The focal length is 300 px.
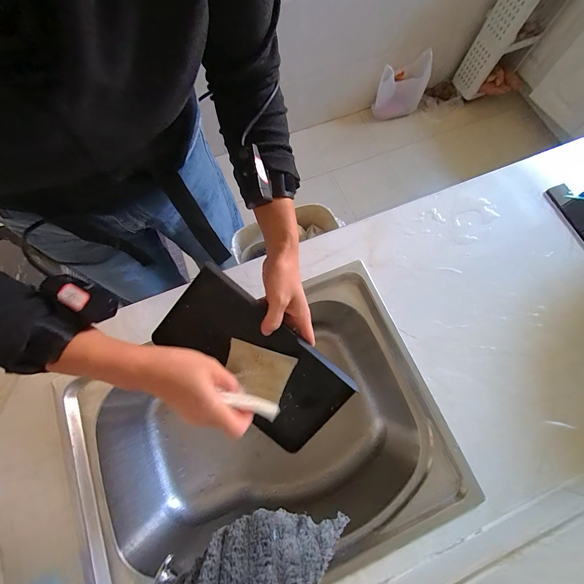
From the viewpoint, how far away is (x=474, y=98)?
150.4 cm

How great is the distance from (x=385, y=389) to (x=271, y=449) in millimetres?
320

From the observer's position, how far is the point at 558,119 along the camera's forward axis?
1.40 metres

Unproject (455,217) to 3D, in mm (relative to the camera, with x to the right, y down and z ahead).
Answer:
(329, -150, 597)

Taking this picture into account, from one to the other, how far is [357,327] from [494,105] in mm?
1612

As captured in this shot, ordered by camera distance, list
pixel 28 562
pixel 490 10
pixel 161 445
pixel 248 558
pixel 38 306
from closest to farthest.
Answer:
1. pixel 248 558
2. pixel 38 306
3. pixel 28 562
4. pixel 161 445
5. pixel 490 10

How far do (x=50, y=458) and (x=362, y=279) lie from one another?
583 mm

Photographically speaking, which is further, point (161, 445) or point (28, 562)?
point (161, 445)

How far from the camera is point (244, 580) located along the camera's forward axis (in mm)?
159

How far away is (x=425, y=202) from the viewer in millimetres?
603

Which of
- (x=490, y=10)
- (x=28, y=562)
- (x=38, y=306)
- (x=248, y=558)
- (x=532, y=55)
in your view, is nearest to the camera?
(x=248, y=558)

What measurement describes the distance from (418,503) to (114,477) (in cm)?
49.6

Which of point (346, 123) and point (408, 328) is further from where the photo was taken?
point (346, 123)

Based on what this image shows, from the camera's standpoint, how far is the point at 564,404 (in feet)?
2.16

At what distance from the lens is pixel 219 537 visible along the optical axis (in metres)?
0.18

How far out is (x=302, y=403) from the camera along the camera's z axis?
407 mm

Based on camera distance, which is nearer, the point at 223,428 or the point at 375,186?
the point at 223,428

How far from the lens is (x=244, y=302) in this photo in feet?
1.31

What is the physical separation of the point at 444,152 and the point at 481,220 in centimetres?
120.7

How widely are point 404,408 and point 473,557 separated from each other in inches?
8.00

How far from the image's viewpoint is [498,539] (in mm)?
415

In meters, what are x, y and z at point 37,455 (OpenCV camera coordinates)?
(-0.396, 0.254, 0.462)

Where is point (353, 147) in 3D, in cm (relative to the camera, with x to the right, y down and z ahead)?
(32.9, -77.4, 158.9)
